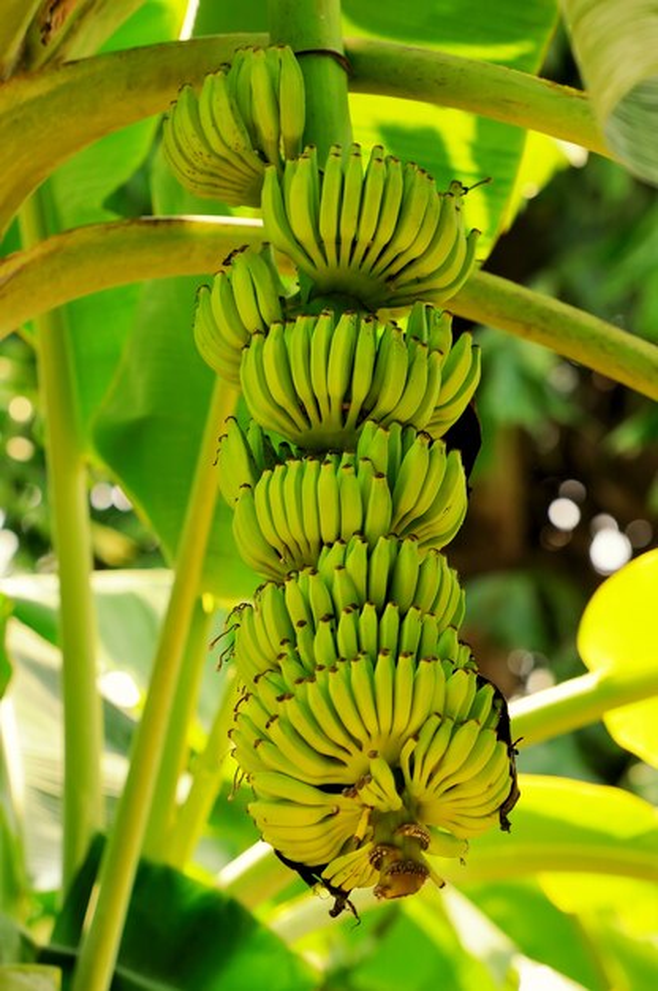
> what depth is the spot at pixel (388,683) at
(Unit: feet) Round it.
6 ft
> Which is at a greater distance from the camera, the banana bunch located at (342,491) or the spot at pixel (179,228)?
The spot at pixel (179,228)
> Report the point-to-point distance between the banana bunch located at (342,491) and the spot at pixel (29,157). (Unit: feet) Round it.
2 ft
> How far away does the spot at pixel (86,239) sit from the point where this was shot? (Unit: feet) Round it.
8 ft
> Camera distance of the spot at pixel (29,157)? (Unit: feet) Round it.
8 ft
